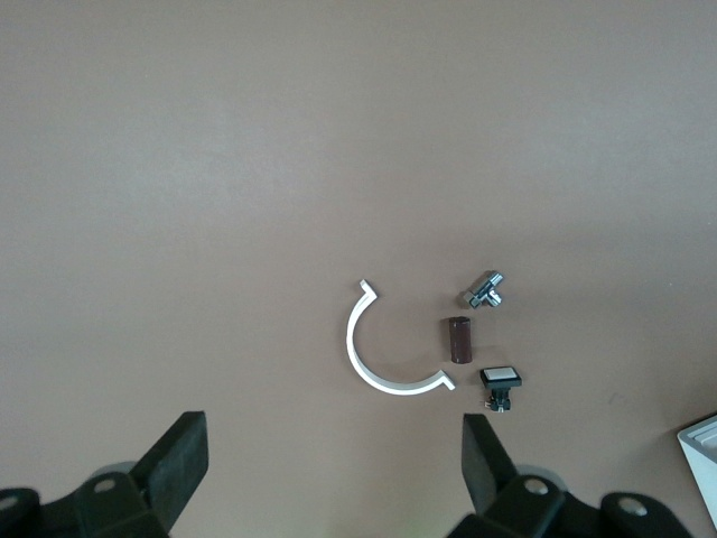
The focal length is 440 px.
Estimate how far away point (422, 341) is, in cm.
62.4
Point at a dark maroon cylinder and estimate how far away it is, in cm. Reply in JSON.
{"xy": [459, 325], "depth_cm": 59.6}
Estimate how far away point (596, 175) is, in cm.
58.5
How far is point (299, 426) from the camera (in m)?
0.645
